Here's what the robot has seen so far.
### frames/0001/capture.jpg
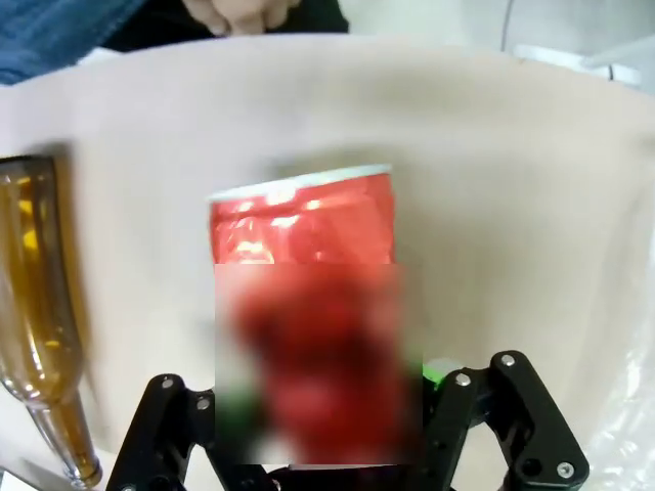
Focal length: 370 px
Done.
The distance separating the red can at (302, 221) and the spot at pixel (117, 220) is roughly ten centimetres.
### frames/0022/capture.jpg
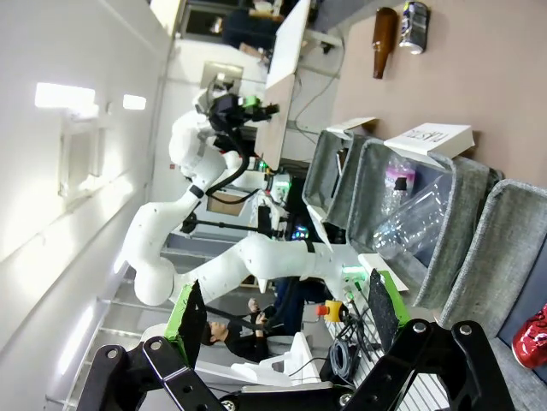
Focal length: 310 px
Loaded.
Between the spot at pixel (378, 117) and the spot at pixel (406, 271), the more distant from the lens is the spot at pixel (378, 117).
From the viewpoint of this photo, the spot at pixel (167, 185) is five hundred sixty-one centimetres away.
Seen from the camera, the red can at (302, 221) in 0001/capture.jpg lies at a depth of eleven centimetres.
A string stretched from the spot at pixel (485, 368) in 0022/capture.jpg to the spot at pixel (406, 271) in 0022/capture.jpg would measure forty-eight centimetres.
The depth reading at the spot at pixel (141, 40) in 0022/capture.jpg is three hundred fifty-three centimetres.
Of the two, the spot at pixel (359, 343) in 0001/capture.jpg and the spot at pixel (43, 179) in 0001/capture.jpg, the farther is the spot at pixel (43, 179) in 0001/capture.jpg.
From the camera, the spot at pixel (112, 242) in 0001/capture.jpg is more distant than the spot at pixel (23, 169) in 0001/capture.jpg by three centimetres.
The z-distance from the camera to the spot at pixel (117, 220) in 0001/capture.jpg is fifteen centimetres.
